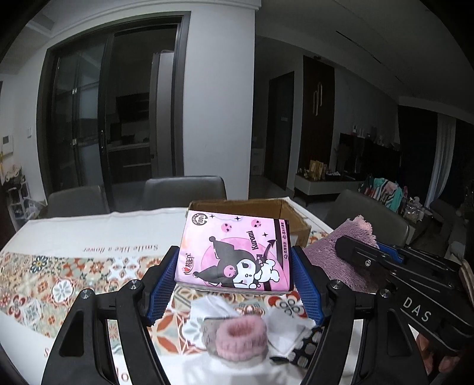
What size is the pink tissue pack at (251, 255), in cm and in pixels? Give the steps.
Real size ≈ 6.7 cm
Endpoints: (179, 248), (291, 259)
Size in the image = √((291 − 179)² + (259 − 248)²) = 113 px
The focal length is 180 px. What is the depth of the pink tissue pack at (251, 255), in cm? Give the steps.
Depth = focal length × real size ÷ size in the image = 180 × 6.7 ÷ 113 = 10.7 cm
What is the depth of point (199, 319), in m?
0.288
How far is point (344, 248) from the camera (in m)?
0.128
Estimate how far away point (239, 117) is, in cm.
141.6
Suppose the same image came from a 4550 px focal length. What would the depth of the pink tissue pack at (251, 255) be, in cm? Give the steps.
Depth = focal length × real size ÷ size in the image = 4550 × 6.7 ÷ 113 = 269.8 cm
